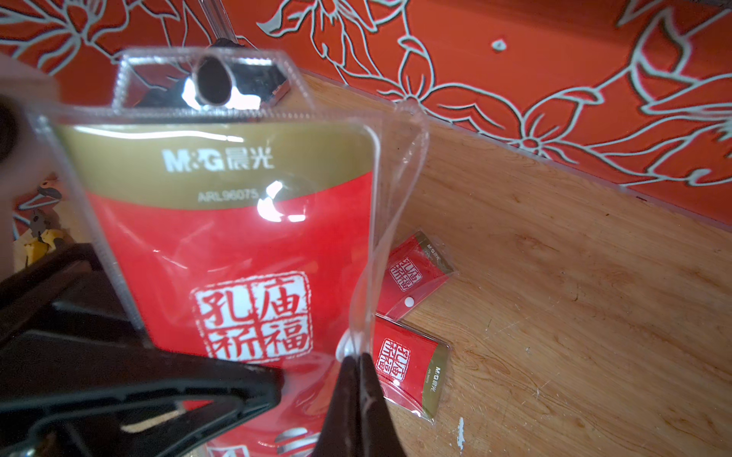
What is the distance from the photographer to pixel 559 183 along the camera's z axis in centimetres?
42.9

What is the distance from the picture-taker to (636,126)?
0.373 m

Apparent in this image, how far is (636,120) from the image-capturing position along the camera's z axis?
0.368 m

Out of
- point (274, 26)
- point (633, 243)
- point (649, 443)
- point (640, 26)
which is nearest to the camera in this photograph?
point (649, 443)

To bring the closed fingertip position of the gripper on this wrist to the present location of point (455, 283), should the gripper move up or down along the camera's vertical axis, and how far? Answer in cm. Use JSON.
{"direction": "down", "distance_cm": 3.1}

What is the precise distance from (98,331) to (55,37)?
62.0 cm

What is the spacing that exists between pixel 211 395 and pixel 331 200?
0.077 meters

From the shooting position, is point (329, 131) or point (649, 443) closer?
point (329, 131)

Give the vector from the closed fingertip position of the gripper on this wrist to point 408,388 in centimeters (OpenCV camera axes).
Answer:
(6.0, 13.6, 21.3)

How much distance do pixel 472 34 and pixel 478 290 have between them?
14.12 inches

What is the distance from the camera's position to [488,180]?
17.24 inches

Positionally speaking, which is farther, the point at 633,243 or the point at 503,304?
the point at 633,243

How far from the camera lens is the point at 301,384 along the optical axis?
106mm

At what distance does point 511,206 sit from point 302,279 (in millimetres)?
427

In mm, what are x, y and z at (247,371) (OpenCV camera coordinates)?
(-40, 50, 93)

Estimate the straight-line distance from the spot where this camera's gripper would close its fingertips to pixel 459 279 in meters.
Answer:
0.313

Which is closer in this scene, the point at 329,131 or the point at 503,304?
the point at 329,131

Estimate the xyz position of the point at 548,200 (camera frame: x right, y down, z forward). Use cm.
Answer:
(31.0, -3.4, 41.6)

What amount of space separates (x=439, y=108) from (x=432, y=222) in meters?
0.237

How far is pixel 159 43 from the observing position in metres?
0.548

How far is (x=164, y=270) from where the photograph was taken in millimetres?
75

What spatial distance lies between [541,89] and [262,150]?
0.488 m

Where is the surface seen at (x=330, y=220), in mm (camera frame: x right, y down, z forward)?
(-8, -1, 79)

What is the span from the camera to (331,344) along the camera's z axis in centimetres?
10.1

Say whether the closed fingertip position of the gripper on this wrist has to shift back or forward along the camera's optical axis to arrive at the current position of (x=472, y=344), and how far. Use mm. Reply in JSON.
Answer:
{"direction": "forward", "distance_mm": 239}

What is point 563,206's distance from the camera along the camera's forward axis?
41.0cm

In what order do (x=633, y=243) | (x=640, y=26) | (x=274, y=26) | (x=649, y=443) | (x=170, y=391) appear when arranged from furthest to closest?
1. (x=274, y=26)
2. (x=633, y=243)
3. (x=640, y=26)
4. (x=649, y=443)
5. (x=170, y=391)
